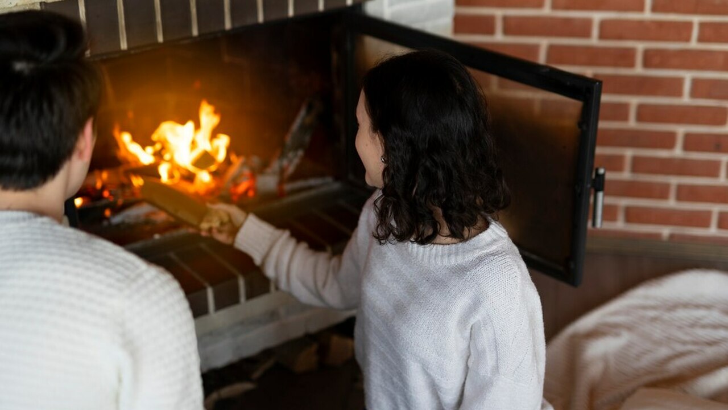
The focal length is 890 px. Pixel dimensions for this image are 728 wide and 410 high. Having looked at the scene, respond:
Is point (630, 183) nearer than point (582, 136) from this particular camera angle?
No

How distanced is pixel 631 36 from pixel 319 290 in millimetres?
1210

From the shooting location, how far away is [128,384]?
1.09 metres

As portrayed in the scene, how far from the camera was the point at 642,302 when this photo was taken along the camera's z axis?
2.47 metres

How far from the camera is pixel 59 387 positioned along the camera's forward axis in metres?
1.06

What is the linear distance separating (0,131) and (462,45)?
1.18m

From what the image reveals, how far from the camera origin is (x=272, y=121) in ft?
8.21

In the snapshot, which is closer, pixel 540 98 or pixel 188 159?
pixel 540 98

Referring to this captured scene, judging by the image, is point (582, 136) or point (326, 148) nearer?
point (582, 136)

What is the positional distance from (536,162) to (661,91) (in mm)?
725

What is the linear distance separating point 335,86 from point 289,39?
0.17m

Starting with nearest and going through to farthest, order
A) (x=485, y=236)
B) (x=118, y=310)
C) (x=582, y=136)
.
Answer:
1. (x=118, y=310)
2. (x=485, y=236)
3. (x=582, y=136)

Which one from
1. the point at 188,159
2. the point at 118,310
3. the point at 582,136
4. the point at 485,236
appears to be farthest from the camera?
the point at 188,159

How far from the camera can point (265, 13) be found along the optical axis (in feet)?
6.59

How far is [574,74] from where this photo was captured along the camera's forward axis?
1.80 m

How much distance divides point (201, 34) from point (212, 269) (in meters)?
0.58

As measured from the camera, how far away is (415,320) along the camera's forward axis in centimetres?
150

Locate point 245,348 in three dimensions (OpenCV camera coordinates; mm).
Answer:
(-317, 383, 2367)

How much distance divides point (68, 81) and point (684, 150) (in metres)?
1.97

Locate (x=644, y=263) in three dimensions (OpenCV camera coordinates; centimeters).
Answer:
(84, 18, 267)

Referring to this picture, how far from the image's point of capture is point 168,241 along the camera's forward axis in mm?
2213

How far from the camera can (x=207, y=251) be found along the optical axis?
2.24m

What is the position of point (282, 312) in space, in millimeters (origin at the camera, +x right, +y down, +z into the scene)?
(-221, 292, 2402)
